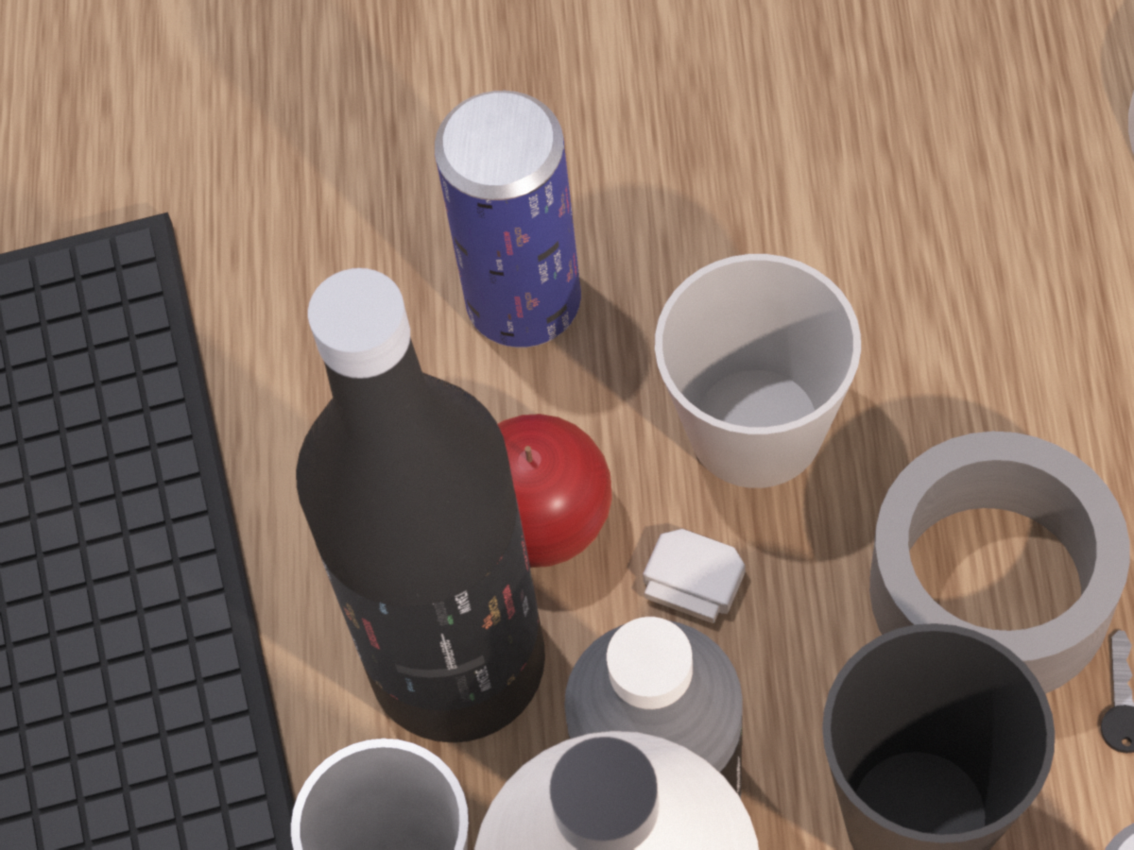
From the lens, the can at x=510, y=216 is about 96.6 cm away.
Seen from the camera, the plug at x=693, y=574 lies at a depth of 100.2 cm.
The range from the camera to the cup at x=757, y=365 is 105.0 cm.
